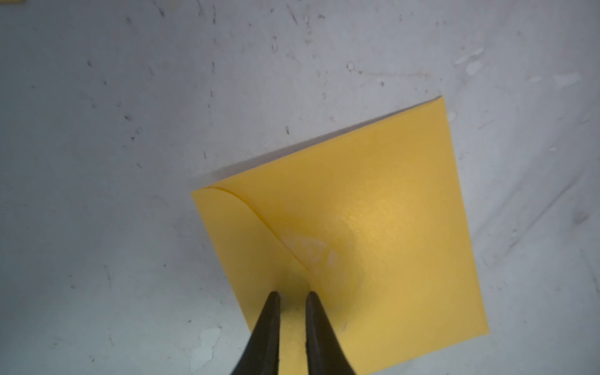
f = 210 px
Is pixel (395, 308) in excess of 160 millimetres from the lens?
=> No
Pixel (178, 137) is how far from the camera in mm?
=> 94
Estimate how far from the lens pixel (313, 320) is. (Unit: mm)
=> 75
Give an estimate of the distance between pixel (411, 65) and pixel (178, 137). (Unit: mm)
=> 102
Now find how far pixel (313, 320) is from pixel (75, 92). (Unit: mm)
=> 134
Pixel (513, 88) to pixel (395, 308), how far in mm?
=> 102
